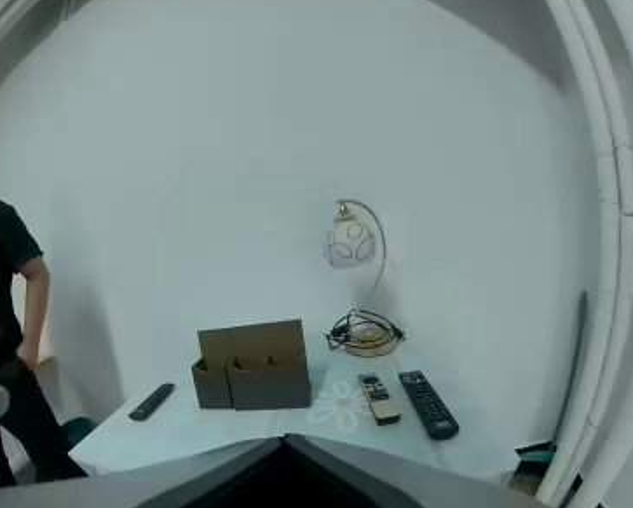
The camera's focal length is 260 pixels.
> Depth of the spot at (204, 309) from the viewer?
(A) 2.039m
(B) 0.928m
B
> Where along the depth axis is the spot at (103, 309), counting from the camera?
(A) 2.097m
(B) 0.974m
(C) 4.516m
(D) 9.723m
B
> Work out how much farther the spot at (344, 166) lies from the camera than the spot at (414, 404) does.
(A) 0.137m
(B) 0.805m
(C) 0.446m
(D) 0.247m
C
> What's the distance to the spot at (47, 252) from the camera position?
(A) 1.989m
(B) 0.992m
B
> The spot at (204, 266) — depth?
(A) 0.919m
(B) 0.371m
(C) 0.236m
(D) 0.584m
A
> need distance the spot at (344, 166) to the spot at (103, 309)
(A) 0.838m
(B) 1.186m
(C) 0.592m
B
